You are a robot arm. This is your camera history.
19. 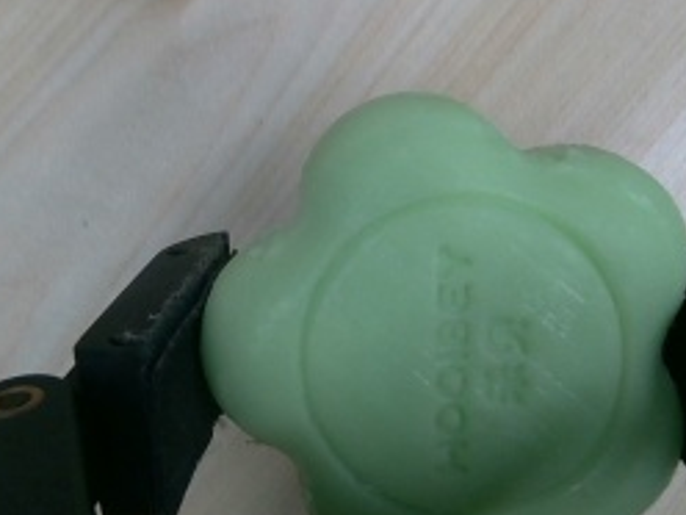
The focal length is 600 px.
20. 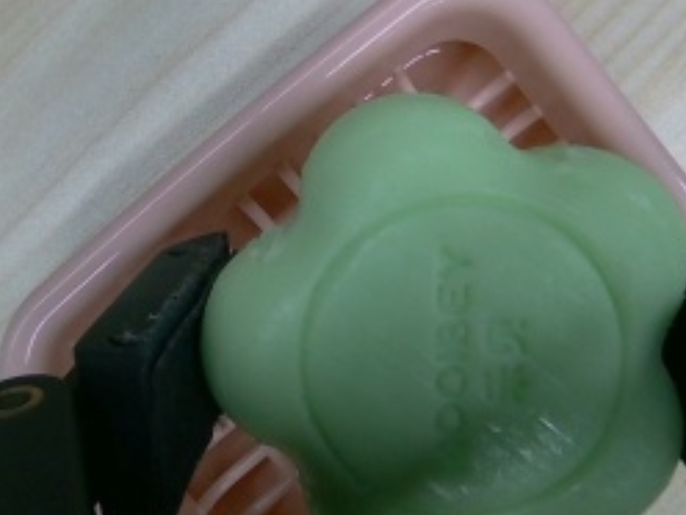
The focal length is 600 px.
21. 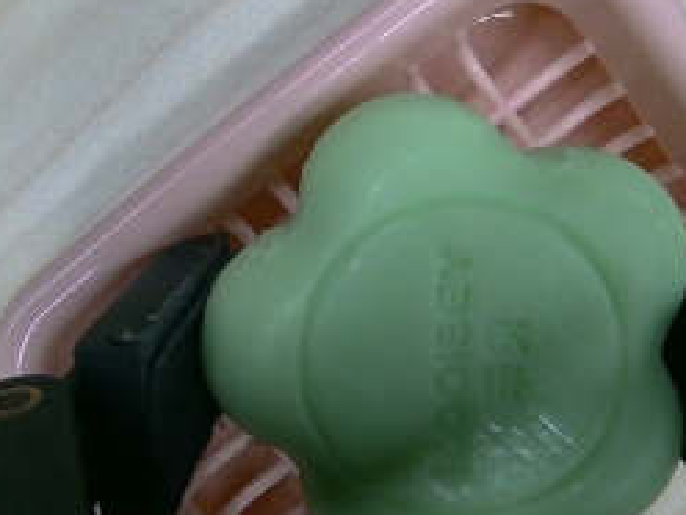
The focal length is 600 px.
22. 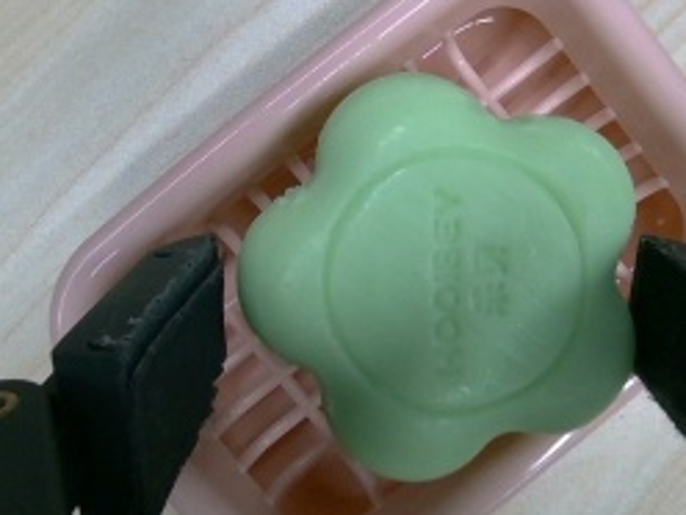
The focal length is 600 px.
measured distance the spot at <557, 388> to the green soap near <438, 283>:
1.0 inches
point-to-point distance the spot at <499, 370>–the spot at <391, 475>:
0.9 inches
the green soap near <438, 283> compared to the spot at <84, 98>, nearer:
The green soap near <438, 283>
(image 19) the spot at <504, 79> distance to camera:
5.4 inches
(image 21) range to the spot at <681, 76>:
3.5 inches
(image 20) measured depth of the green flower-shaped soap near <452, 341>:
2.7 inches
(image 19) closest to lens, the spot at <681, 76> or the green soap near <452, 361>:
The green soap near <452, 361>
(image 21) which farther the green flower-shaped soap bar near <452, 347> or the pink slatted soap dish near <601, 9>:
The pink slatted soap dish
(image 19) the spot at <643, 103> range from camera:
5.4 inches
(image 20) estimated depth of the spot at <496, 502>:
2.8 inches
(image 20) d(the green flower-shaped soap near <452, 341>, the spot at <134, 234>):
2.5 inches
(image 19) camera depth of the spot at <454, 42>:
5.5 inches
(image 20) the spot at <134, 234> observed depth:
4.3 inches
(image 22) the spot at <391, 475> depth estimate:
3.7 inches
